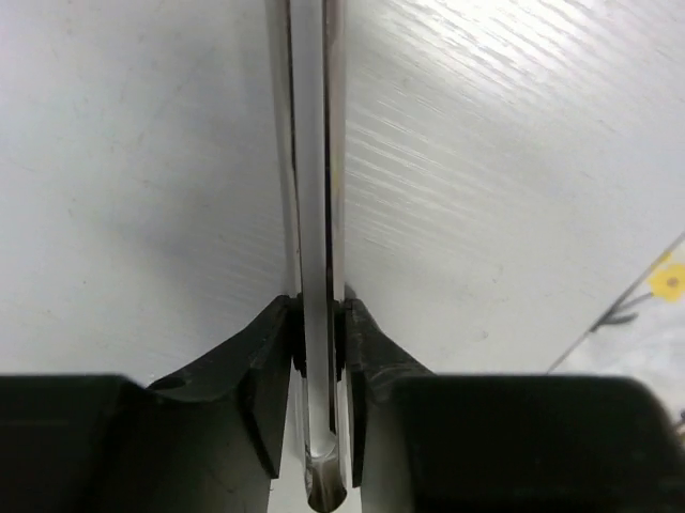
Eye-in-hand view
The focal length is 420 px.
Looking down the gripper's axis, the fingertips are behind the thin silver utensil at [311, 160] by 18 mm.
